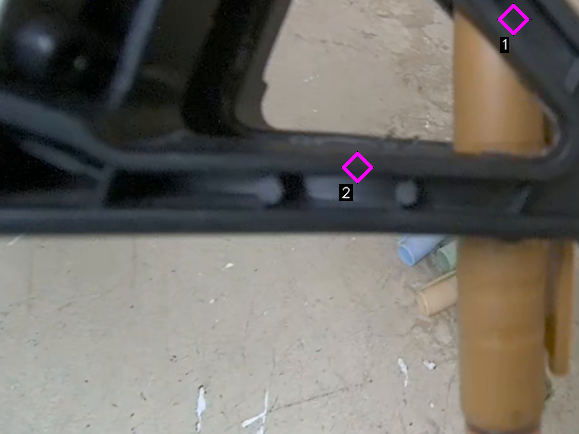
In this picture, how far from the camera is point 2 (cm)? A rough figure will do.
7
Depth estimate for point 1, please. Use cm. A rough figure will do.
6
